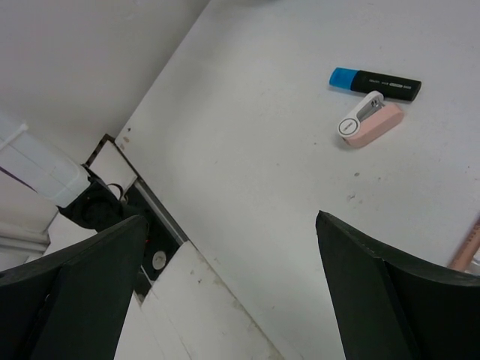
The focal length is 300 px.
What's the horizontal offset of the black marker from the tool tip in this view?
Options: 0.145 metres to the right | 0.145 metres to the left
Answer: 0.145 metres to the right
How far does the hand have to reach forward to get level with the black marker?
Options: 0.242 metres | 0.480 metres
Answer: 0.242 metres
